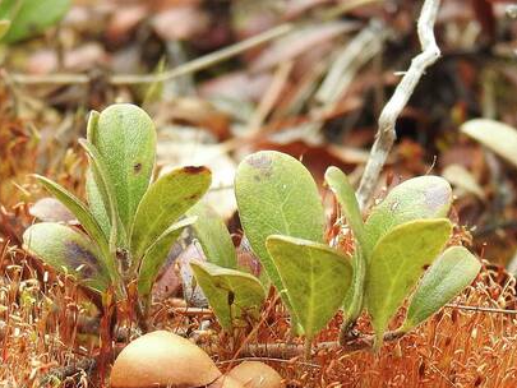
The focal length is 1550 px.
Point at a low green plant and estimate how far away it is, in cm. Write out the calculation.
Location: (269, 231)
Edges: (47, 189), (476, 273)
Size in pixels = √((476 - 47)² + (273 - 189)²) = 437 px
True size ≈ 6.0 cm
Distance = focal length × true size / size in pixels = 1550 × 6.0 / 437 = 21.3 cm
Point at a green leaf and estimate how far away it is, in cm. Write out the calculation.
Location: (277, 203)
Edges: (267, 151), (282, 290)
Size in pixels = √((282 - 267)² + (290 - 151)²) = 140 px
True size ≈ 1.9 cm
Distance = focal length × true size / size in pixels = 1550 × 1.9 / 140 = 21.0 cm
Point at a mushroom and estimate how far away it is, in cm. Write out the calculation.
Location: (162, 372)
Edges: (115, 361), (212, 382)
Size in pixels = √((212 - 115)² + (382 - 361)²) = 99 px
True size ≈ 1.3 cm
Distance = focal length × true size / size in pixels = 1550 × 1.3 / 99 = 20.4 cm
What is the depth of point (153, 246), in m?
0.213
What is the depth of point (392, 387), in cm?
21.7
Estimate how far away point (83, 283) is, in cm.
21.9
